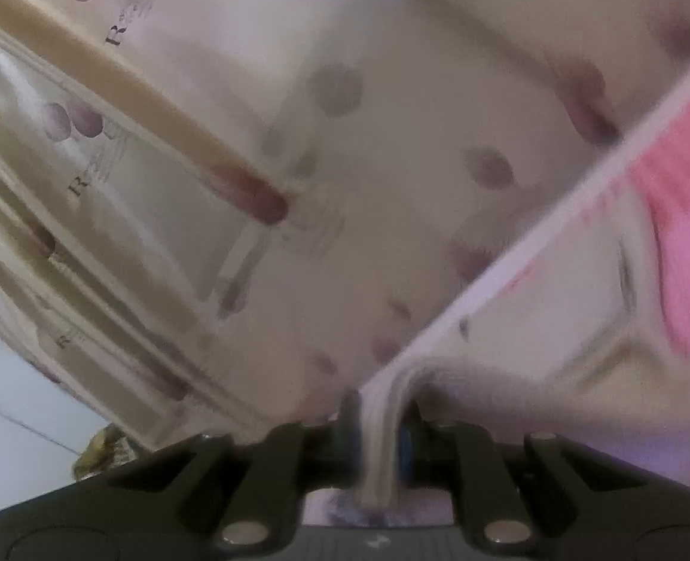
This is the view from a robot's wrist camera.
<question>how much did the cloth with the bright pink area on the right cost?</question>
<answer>can't tell from a photo</answer>
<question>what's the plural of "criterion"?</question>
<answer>criteria</answer>
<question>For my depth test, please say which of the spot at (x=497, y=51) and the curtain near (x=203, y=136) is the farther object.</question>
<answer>curtain near (x=203, y=136)</answer>
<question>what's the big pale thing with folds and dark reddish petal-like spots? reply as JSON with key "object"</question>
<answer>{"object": "patterned fabric"}</answer>
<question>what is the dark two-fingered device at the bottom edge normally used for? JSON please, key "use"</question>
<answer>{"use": "gripping and holding objects"}</answer>
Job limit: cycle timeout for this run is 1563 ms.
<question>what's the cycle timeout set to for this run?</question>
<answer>The cycle timeout is 1563 ms.</answer>
